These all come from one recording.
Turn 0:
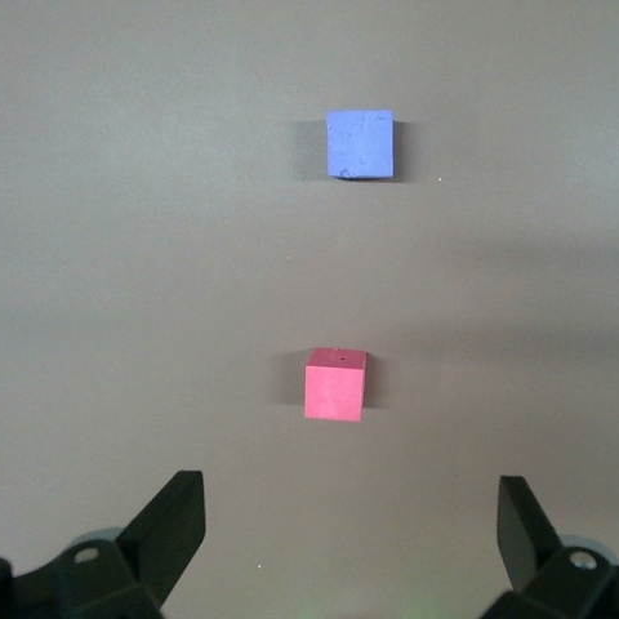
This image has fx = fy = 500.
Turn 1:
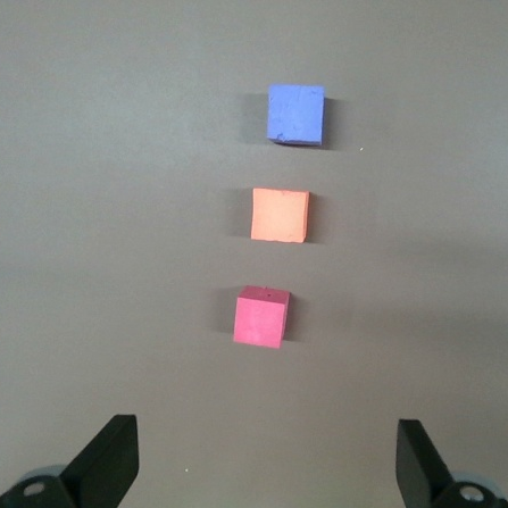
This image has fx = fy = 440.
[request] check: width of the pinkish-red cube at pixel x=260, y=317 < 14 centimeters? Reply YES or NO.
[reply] YES
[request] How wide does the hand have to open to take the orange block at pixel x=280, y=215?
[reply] 6.6 centimeters
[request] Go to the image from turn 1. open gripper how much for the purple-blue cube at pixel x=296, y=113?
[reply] 6.3 centimeters
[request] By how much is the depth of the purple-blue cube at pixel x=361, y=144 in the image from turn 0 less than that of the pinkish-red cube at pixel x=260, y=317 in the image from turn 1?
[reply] 8.2 centimeters
